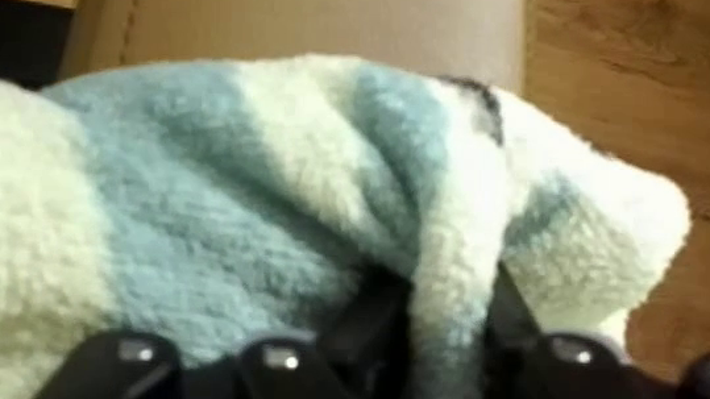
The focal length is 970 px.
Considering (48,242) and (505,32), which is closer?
(48,242)

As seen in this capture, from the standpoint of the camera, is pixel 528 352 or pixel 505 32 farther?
pixel 505 32

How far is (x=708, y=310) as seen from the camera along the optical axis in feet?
3.632

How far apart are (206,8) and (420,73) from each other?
0.165 feet

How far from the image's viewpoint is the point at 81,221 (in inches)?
5.45

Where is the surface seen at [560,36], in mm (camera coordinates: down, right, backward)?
(-192, 239, -1176)

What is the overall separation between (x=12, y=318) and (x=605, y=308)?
96mm

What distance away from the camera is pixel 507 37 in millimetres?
233

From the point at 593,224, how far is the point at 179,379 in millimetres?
73

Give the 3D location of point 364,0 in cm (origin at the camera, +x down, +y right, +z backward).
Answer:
(-4.5, 0.2, -22.1)

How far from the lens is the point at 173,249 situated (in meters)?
0.143

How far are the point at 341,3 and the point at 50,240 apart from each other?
0.105 meters

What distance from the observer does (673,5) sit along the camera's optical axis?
1.259 m

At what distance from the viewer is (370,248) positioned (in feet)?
0.494

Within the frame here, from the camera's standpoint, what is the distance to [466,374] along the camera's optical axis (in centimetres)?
14.5

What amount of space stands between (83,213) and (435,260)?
52 millimetres

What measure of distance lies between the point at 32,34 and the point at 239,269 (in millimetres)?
743

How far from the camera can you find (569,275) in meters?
0.162

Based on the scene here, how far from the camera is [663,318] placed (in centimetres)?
108.1

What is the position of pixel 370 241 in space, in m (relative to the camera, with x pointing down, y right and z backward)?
(0.007, 0.002, -0.150)
